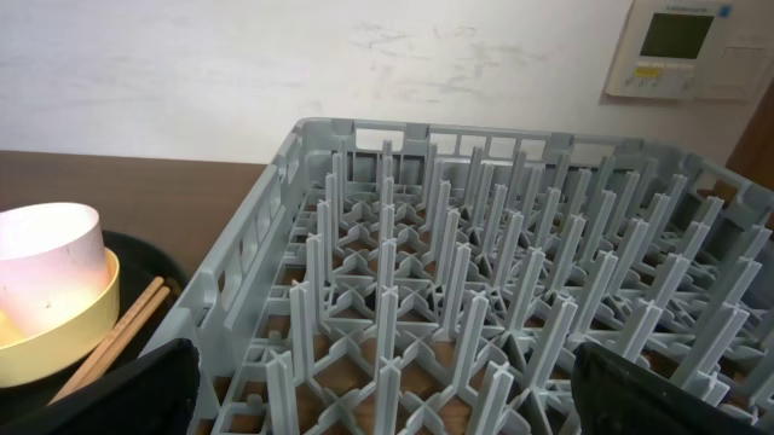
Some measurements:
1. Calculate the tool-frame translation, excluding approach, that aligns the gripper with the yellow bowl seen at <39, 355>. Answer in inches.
left by 8.8 in; down by 4.6 in
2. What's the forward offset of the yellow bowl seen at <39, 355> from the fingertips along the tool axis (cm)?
11.8 cm
